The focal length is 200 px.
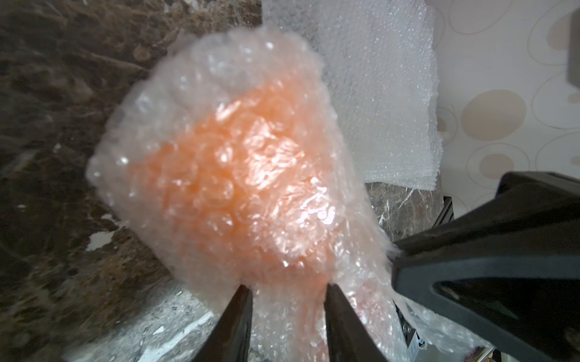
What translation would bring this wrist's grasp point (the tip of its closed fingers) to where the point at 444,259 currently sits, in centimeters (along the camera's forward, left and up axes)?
(-1.1, -6.5, 1.9)

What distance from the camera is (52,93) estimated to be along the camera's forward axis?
3.64 inches

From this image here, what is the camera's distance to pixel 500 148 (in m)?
0.464

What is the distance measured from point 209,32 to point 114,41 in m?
0.057

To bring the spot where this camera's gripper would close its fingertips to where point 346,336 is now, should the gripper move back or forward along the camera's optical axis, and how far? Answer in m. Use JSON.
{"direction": "back", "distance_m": 0.030}

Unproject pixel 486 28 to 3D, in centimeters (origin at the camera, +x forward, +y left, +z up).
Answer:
(43.1, -42.5, 30.2)

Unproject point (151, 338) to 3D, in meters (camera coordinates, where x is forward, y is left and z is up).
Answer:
(0.112, 0.075, -0.082)

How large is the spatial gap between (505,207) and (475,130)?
53.9 cm

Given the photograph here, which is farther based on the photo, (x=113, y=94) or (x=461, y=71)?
(x=461, y=71)

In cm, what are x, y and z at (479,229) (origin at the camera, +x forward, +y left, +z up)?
(9.3, -8.8, -2.1)

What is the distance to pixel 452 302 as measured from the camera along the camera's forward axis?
8.6 centimetres

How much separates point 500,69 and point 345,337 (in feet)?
2.070

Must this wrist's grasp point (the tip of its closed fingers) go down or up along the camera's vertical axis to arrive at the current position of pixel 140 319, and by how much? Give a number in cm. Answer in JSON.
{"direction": "down", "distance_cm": 2.0}

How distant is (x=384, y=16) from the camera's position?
11.83 inches

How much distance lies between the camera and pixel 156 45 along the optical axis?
0.120 m

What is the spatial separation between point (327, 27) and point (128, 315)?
278mm

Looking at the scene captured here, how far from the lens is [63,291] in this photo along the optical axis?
92 mm

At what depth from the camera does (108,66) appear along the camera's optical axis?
10.6cm

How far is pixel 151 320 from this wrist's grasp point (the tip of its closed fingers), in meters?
0.080

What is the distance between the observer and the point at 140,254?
111mm

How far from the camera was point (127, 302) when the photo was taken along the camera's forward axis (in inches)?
4.18

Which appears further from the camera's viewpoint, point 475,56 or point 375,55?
point 475,56

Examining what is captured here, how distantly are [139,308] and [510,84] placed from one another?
68.6cm

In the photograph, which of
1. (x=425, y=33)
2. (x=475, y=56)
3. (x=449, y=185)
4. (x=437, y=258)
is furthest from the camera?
(x=449, y=185)

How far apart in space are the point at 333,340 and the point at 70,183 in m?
0.134

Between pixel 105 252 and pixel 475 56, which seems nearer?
pixel 105 252

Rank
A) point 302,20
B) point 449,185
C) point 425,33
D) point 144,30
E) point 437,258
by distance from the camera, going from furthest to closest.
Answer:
point 449,185
point 425,33
point 302,20
point 144,30
point 437,258
